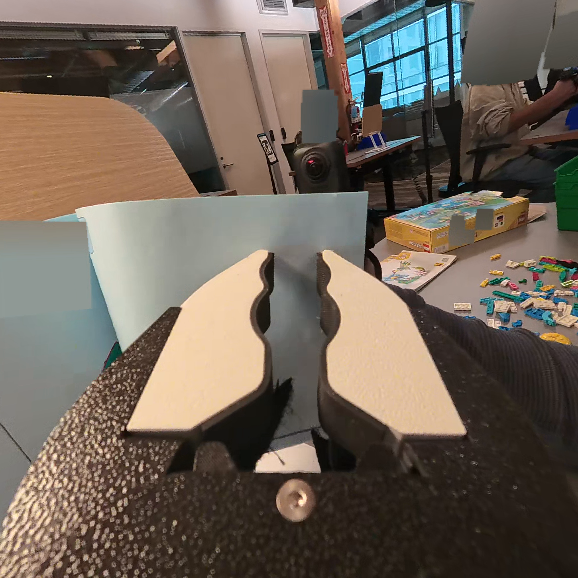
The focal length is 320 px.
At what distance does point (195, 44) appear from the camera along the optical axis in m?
3.673

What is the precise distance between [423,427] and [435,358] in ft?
0.066

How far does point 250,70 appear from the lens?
4.212 metres

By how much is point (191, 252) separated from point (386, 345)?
83mm

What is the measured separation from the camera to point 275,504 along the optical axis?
5.1cm

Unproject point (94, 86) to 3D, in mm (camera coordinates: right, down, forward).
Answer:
(-734, -766, 1189)

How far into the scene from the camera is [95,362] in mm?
184

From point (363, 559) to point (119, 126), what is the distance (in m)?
0.328

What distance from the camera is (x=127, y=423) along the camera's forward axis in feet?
0.214

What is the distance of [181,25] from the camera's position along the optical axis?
3.492 meters

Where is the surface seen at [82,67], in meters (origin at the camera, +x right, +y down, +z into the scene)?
(-2.009, -2.167, 3.061)

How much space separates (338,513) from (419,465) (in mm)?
19

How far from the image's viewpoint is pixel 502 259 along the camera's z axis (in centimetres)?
62.5

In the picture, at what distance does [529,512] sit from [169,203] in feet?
0.421

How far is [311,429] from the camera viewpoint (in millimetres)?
156

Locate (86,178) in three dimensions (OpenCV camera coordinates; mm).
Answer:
(-148, -81, 233)

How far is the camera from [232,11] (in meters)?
3.855

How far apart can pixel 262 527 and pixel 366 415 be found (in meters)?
0.029
